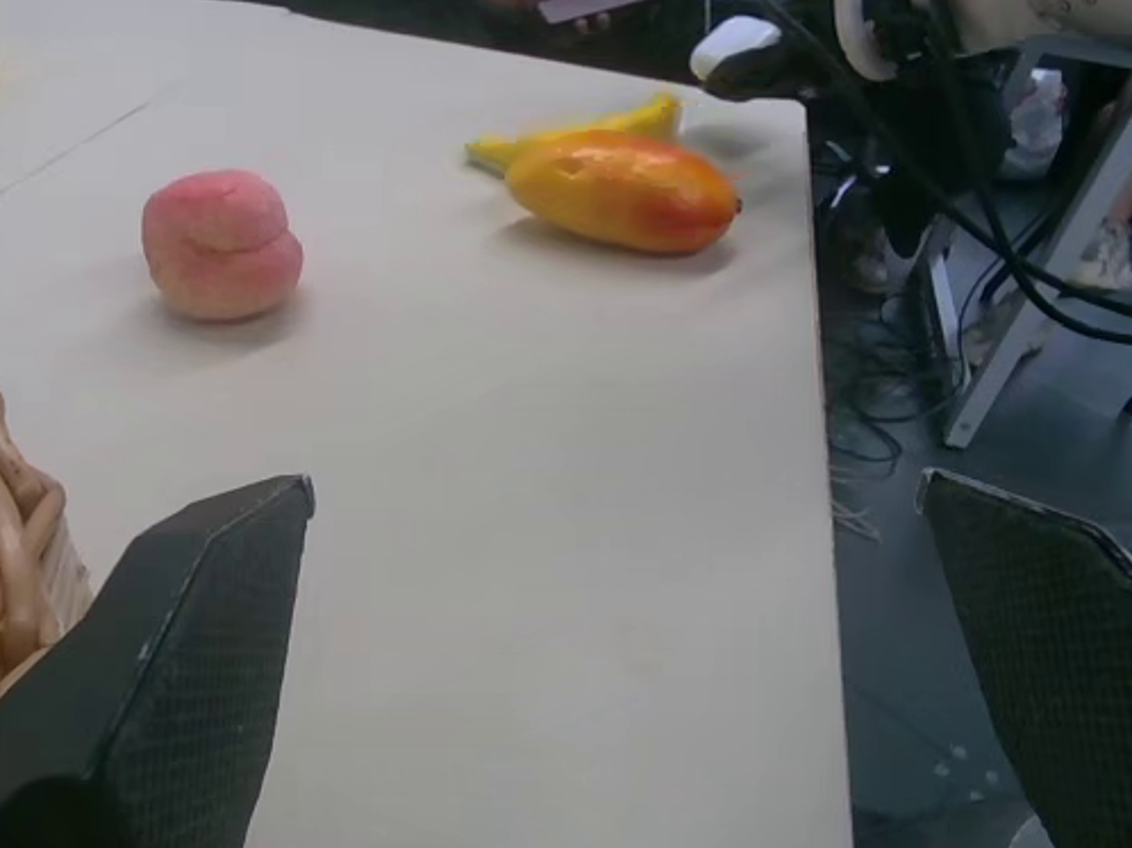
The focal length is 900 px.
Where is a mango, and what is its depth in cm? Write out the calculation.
Position in the image: (648, 196)
Opposite edges: (514, 162), (733, 217)
Apparent size = sqrt((733 - 514)**2 + (217 - 162)**2) = 226 px
True size ~ 10.5 cm
Depth = focal length * true size / apparent size = 900 * 10.5 / 226 = 41.8 cm
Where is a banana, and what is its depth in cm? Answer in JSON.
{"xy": [503, 151], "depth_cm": 46.8}
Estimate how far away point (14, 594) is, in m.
0.128
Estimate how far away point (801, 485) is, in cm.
31.2
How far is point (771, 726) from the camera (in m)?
0.236
